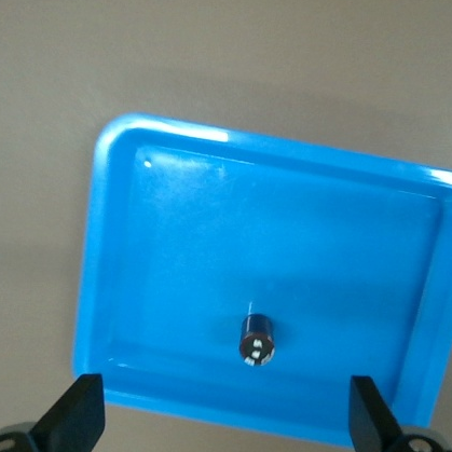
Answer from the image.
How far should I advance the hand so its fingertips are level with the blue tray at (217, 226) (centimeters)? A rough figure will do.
22
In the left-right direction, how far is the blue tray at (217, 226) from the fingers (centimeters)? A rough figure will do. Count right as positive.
-2
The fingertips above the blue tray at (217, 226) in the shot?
no
